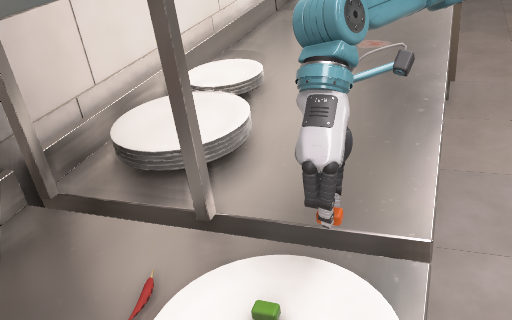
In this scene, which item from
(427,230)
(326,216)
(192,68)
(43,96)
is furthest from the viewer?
(192,68)

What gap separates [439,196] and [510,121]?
894 mm

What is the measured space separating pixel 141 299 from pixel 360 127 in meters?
0.539

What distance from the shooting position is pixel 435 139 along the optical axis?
850 mm

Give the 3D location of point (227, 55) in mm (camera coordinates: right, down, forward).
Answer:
(-87, -318, 1452)

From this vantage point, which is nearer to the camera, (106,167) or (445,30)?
(106,167)

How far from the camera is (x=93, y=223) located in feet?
2.461

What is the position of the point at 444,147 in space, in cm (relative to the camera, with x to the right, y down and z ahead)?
(100.5, -6.7, 254.0)

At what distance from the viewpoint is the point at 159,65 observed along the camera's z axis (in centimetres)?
120.6

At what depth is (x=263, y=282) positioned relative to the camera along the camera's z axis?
57.2 cm

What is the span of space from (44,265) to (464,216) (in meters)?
1.799

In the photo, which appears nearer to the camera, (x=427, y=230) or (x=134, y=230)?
(x=427, y=230)

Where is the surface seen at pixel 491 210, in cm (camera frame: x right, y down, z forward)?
(100.7, 21.6, 203.7)

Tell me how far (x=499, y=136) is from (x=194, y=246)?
2.373m

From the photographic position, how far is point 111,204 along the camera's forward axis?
0.810m

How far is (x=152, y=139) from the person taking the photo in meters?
0.887

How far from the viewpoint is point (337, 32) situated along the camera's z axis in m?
0.520

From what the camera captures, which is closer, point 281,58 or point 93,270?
point 93,270

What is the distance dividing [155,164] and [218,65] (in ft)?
1.627

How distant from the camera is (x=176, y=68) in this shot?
59.9 cm

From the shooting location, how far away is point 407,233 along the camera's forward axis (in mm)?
639

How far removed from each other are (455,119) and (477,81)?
632 mm

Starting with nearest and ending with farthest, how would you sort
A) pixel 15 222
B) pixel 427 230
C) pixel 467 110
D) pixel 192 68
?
pixel 427 230, pixel 15 222, pixel 192 68, pixel 467 110
